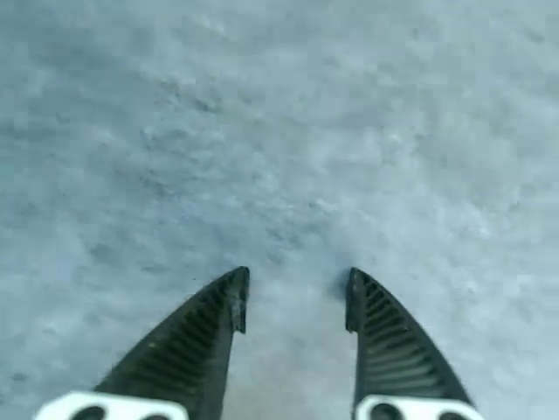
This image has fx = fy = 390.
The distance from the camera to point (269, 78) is 0.120m.
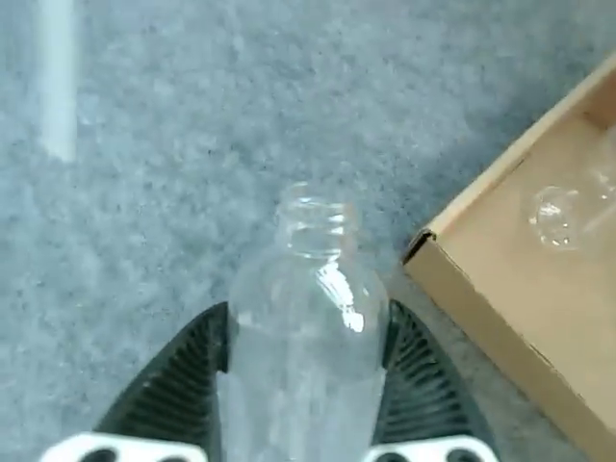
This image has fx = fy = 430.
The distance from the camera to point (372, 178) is 0.223m.
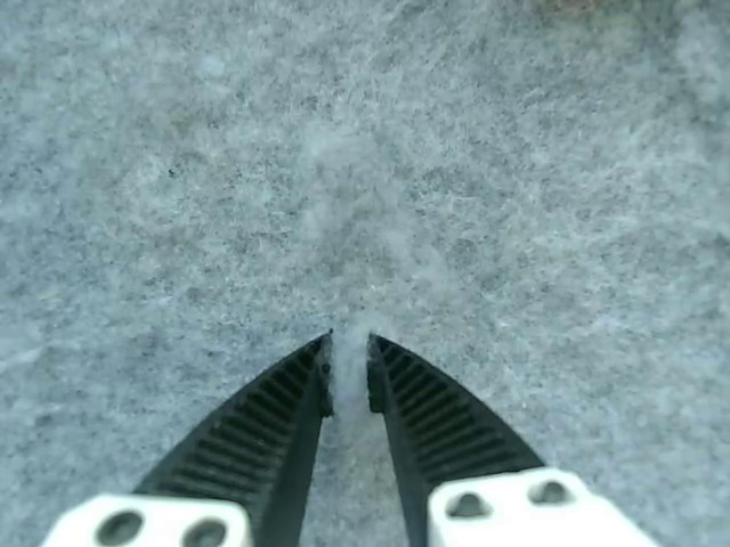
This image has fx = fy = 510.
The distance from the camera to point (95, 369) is 0.143m.
